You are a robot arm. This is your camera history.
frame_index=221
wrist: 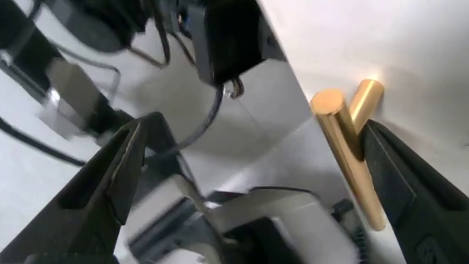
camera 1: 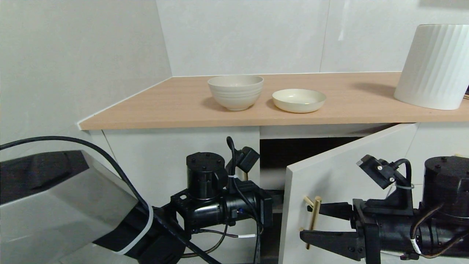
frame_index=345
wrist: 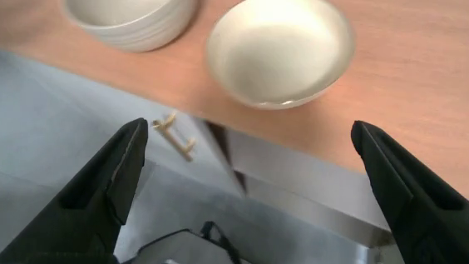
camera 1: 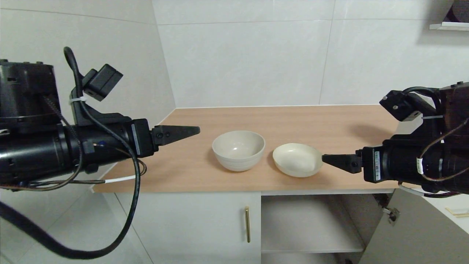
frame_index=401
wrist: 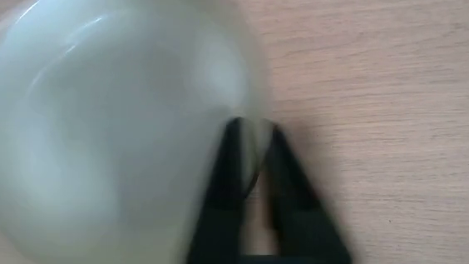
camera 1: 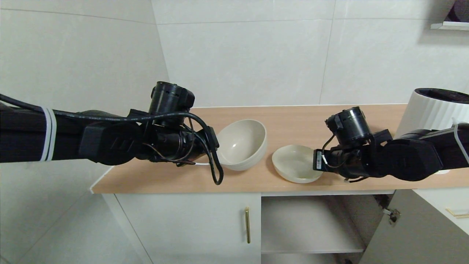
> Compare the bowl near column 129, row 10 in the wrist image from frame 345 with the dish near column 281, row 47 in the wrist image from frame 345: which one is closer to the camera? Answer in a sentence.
The bowl near column 129, row 10 in the wrist image from frame 345 and the dish near column 281, row 47 in the wrist image from frame 345 differ in depth, and the closer of them is the dish.
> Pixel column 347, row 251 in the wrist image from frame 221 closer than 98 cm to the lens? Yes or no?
yes
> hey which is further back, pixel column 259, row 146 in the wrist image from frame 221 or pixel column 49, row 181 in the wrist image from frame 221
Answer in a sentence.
Comparing pixel column 49, row 181 in the wrist image from frame 221 and pixel column 259, row 146 in the wrist image from frame 221, the more distant object is pixel column 259, row 146 in the wrist image from frame 221.
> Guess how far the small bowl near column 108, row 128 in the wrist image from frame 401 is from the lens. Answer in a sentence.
The estimated depth of the small bowl near column 108, row 128 in the wrist image from frame 401 from the camera is 14.5 cm.
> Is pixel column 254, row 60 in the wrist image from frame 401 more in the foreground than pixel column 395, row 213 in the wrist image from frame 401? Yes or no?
no
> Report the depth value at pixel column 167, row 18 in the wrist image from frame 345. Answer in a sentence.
Pixel column 167, row 18 in the wrist image from frame 345 has a depth from the camera of 26.9 cm.
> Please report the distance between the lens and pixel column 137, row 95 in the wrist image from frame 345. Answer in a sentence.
The camera sees pixel column 137, row 95 in the wrist image from frame 345 at a depth of 29.4 cm.
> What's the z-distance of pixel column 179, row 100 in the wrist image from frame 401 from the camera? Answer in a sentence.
The camera is separated from pixel column 179, row 100 in the wrist image from frame 401 by 14.2 cm.
